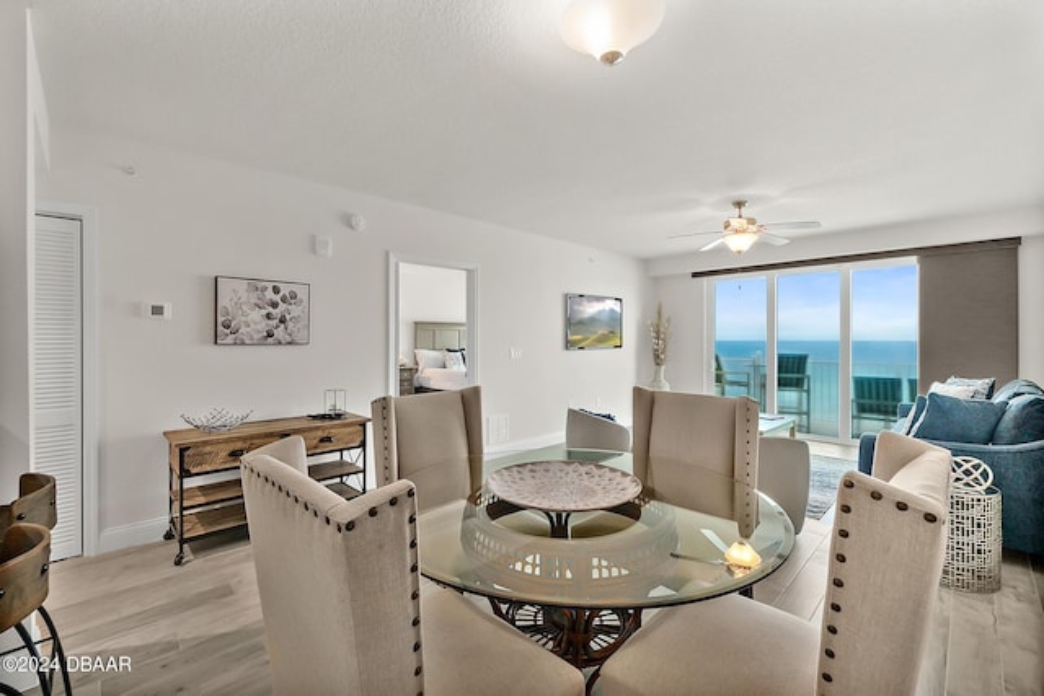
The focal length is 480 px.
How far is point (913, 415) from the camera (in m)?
3.48
